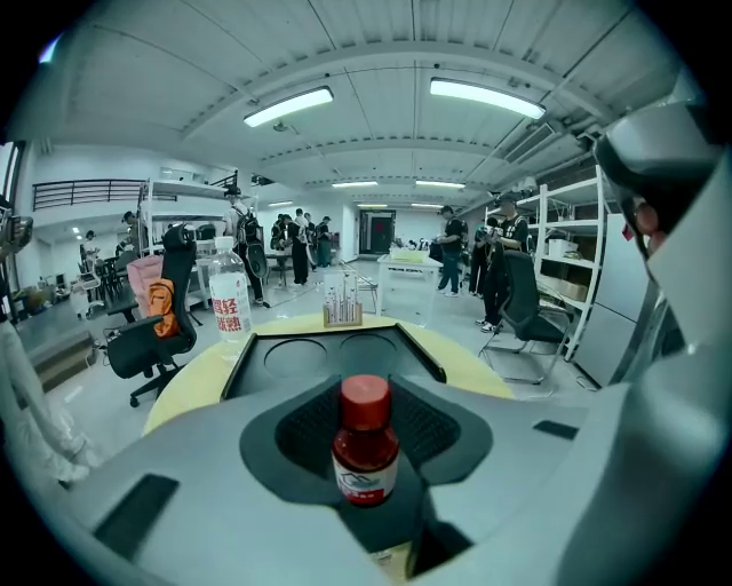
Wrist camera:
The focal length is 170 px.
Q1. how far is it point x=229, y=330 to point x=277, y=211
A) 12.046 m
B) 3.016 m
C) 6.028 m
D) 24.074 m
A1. C)

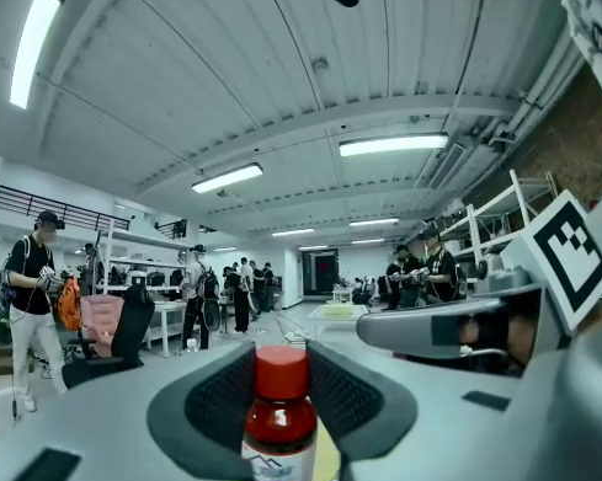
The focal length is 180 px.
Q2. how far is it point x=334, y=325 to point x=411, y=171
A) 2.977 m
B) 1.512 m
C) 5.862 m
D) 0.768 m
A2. A)

